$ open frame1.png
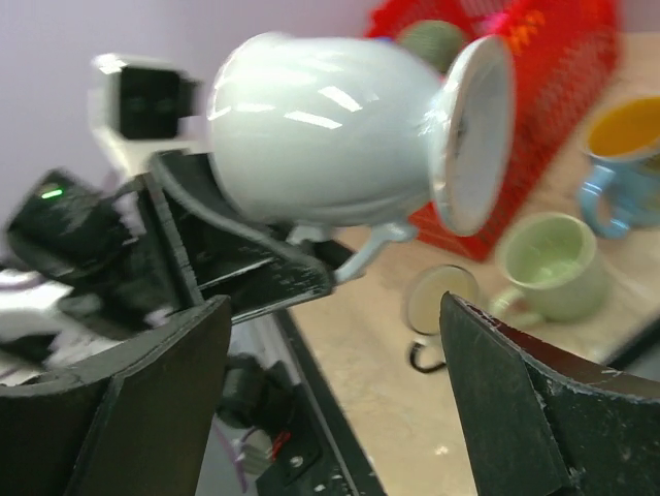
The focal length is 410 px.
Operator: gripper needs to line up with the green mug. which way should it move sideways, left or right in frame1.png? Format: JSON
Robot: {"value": "right"}
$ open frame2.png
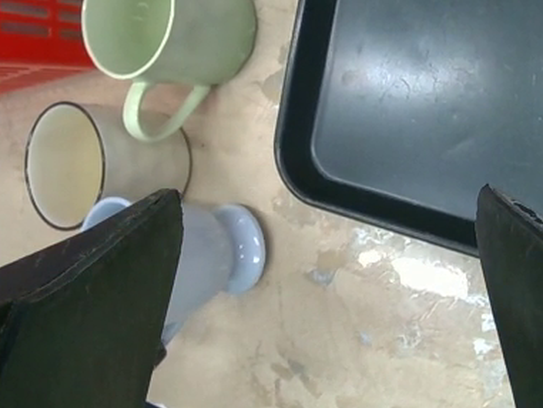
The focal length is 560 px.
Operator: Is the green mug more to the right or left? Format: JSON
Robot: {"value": "left"}
